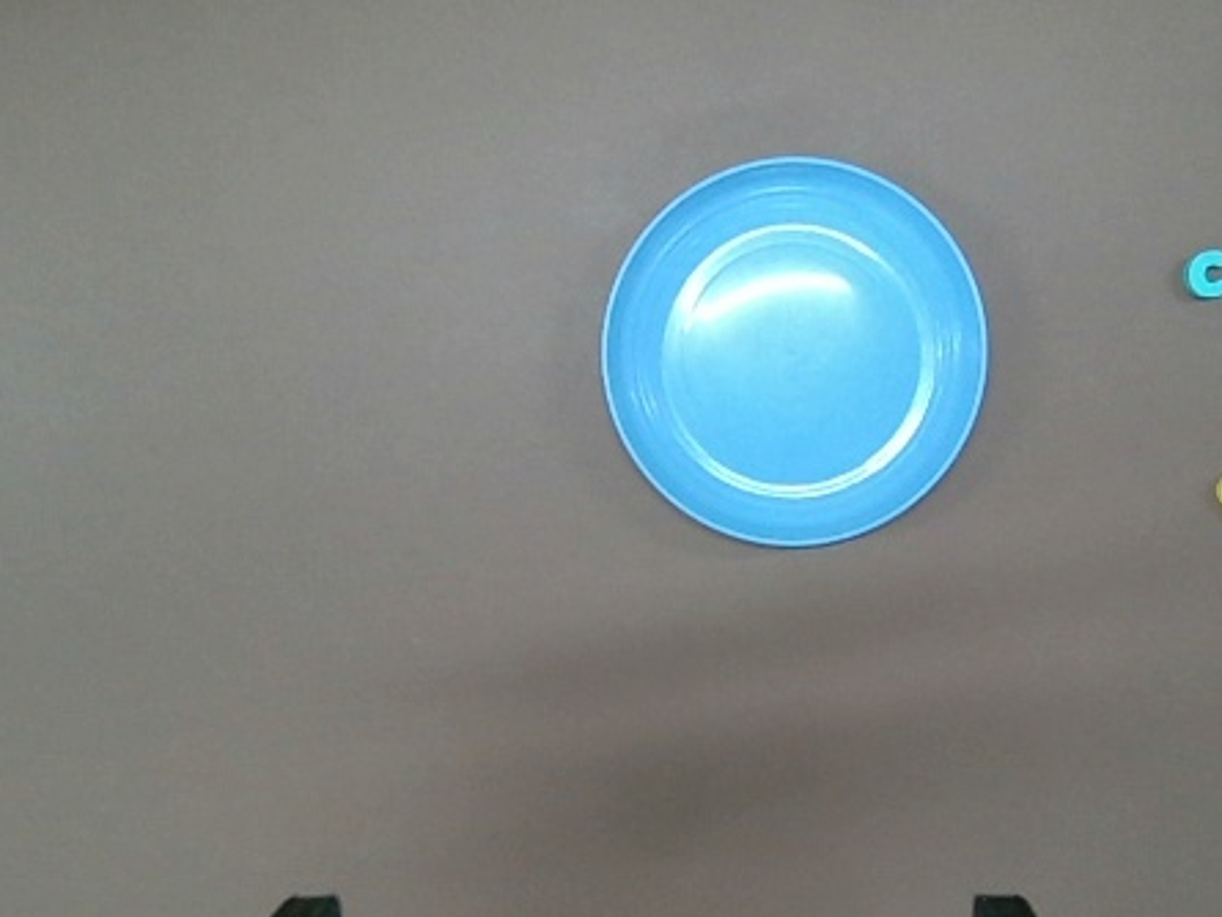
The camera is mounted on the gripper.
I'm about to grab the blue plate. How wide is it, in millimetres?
197 millimeters
